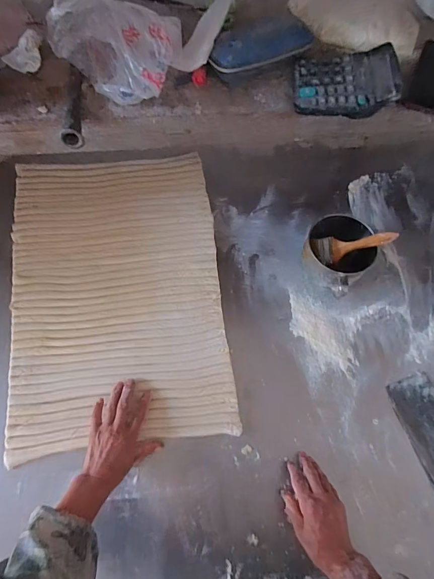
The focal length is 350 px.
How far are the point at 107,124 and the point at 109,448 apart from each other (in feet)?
1.709

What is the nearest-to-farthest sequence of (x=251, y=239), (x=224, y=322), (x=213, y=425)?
(x=213, y=425)
(x=224, y=322)
(x=251, y=239)

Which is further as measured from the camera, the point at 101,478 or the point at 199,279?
the point at 199,279

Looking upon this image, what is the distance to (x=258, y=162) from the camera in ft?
3.084

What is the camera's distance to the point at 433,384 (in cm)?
70.7

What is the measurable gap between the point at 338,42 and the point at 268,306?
1.638 ft

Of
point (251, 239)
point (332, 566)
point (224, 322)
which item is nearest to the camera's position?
point (332, 566)

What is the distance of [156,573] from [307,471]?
30.6 centimetres

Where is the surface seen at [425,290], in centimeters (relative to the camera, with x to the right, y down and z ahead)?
(46.8, 0.3, 78.0)

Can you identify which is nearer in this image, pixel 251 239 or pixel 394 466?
pixel 394 466

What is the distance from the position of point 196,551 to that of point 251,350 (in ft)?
1.199

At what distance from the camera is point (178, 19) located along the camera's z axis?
59.9 cm

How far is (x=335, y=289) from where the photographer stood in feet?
2.436

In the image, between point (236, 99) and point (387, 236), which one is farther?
point (387, 236)

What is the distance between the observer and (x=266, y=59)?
1.711ft

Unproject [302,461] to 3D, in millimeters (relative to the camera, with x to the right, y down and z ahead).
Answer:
(155, 311, 626)

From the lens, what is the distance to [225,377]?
68.3 centimetres

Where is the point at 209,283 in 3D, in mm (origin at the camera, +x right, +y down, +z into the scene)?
(-17, -14, 762)

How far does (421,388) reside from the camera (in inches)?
27.58

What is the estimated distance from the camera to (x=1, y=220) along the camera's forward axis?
0.835 metres

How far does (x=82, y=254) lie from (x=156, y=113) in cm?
39.7

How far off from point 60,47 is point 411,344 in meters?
0.830

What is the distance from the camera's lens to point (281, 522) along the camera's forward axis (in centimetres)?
61.0
